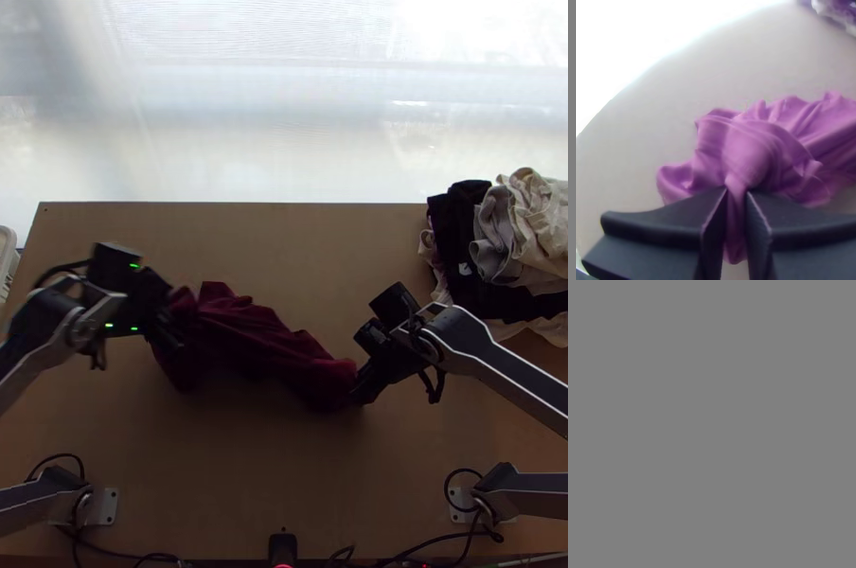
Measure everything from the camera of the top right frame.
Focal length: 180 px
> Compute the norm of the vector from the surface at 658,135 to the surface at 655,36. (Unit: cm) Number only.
33.4
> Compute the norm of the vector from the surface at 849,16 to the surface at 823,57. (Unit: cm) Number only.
20.9
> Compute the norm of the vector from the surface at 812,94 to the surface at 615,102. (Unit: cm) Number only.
47.4
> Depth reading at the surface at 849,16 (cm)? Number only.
31.7
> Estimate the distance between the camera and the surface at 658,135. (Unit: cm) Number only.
34.6
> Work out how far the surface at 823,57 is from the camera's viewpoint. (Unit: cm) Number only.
34.1
